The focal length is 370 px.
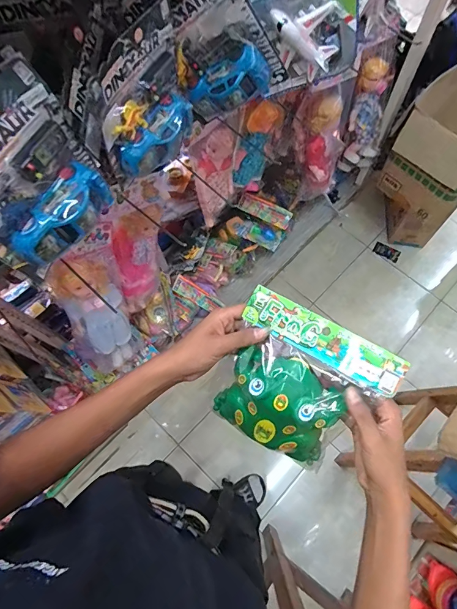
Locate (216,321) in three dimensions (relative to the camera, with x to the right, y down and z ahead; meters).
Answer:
(-0.014, 0.020, 0.432)

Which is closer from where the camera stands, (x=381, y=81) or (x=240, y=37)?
(x=240, y=37)

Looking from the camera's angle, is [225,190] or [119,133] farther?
[225,190]

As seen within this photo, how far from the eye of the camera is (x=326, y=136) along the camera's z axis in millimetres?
1156

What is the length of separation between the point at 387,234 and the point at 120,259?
46.35 inches

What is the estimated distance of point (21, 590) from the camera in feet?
0.703

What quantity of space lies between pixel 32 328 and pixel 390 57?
1.396m

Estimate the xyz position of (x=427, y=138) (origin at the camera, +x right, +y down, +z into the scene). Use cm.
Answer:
(62.0, -51.5, 113.1)

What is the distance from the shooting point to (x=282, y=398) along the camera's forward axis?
40.5 cm

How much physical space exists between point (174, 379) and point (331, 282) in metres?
1.268

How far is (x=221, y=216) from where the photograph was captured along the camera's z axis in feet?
4.650

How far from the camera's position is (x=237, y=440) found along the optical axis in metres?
1.496

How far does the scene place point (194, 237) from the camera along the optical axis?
54.03 inches

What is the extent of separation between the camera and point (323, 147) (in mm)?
1195

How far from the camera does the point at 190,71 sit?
68.0cm

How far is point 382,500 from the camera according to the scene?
1.192 feet

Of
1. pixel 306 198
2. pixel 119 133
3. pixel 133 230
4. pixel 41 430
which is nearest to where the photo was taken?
pixel 41 430

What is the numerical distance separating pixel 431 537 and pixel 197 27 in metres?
1.425

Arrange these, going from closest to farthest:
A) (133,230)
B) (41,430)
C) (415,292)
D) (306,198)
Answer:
(41,430)
(133,230)
(306,198)
(415,292)

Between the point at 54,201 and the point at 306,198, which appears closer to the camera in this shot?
the point at 54,201

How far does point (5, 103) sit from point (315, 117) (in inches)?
35.46

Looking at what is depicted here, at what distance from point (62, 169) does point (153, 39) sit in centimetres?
22.5

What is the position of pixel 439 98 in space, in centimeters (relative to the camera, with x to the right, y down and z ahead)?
(74.9, -72.6, 129.4)
